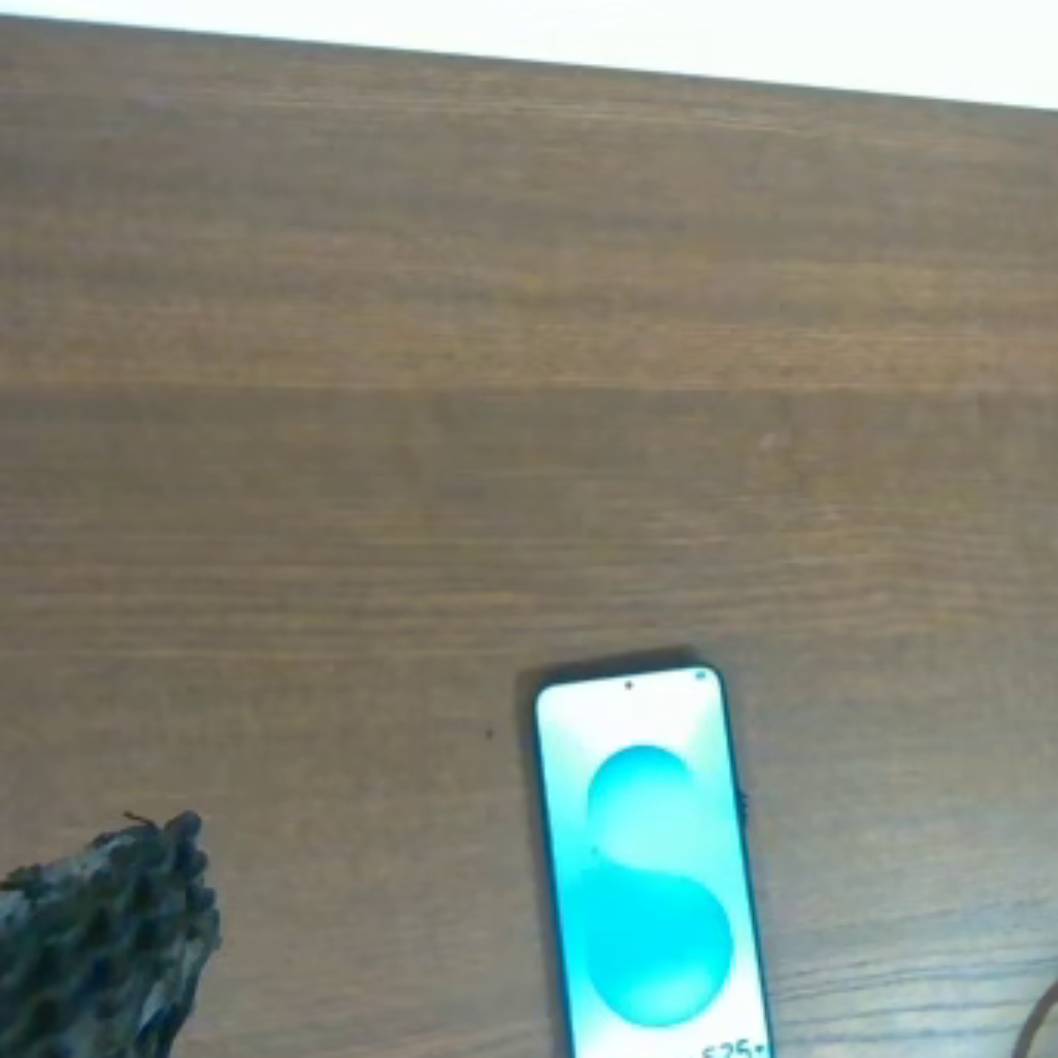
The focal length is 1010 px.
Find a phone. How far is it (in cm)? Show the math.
Pixel: (635, 750)
Edge pixels: (554, 896), (748, 873)
Span in the image = √((748 − 554)² + (896 − 873)²) = 195 px
Real span ≈ 7.4 cm
Depth = focal length × real span / span in the image = 1010 × 7.4 / 195 = 38.3 cm
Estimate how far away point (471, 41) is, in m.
0.42
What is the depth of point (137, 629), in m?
0.36
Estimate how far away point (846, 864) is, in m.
0.40
